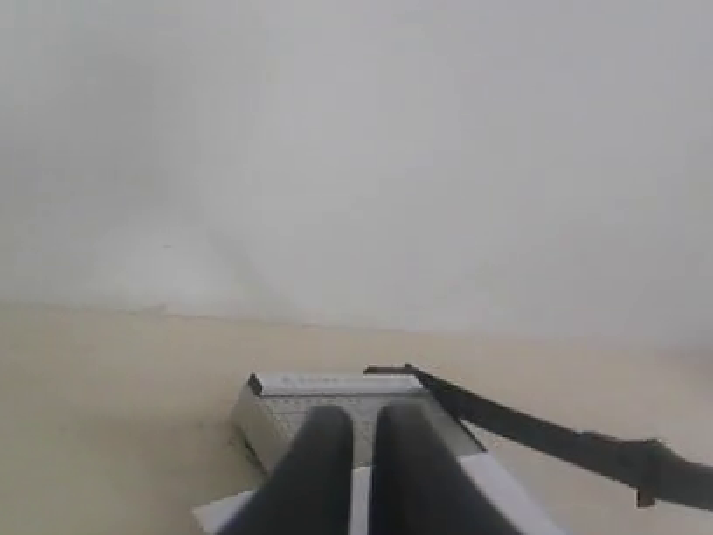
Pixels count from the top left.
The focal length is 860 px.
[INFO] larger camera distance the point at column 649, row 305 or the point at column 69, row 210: The point at column 649, row 305
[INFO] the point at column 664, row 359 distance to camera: 115.1 centimetres
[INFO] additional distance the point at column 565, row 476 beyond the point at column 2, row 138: 18.5 centimetres
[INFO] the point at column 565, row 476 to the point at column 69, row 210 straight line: 47.9 centimetres
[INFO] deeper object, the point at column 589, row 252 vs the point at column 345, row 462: The point at column 589, row 252
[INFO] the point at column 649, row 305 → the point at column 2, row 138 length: 79.6 centimetres
